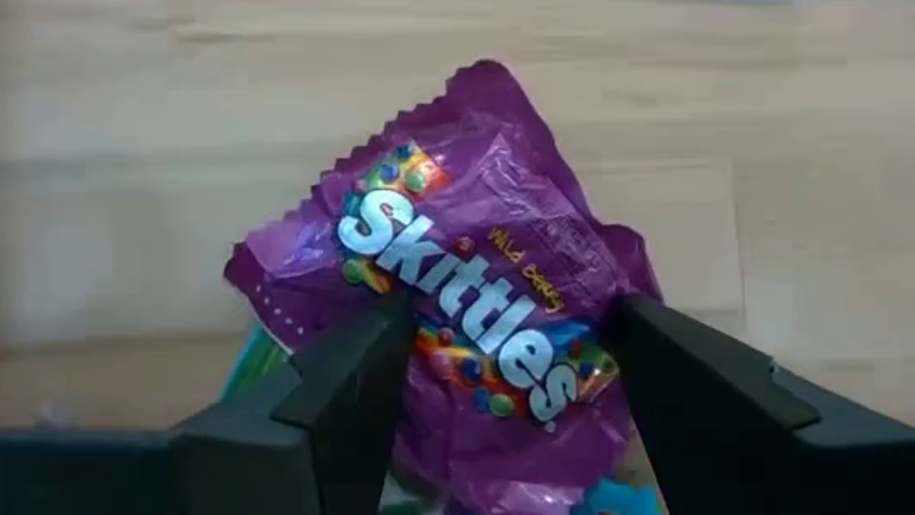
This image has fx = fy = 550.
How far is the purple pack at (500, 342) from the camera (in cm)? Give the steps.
Physical span ≈ 7.9 cm
Edge pixels: (350, 153), (604, 473)
Span in the image = √((604 − 350)² + (473 − 153)²) = 409 px
Depth = focal length × physical span / span in the image = 550 × 7.9 / 409 = 10.6 cm
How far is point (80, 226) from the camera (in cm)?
11.9
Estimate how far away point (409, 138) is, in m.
0.110
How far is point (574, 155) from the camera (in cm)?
12.3
